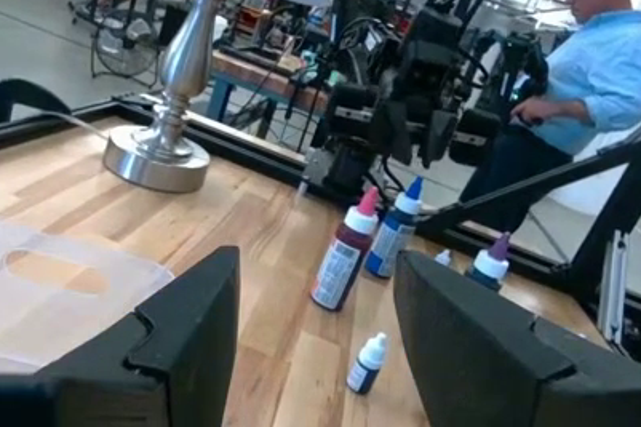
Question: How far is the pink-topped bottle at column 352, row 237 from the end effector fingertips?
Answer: It measures 361 millimetres.

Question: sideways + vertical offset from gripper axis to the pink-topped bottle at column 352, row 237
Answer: You'd move 54 millimetres to the right and 146 millimetres down.

